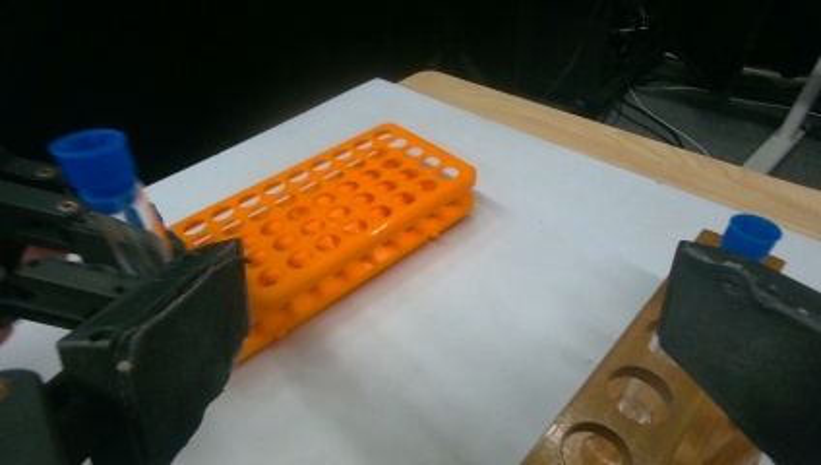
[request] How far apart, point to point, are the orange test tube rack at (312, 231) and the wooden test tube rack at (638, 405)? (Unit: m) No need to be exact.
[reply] 0.23
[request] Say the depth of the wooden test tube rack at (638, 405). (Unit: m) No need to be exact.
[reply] 0.16
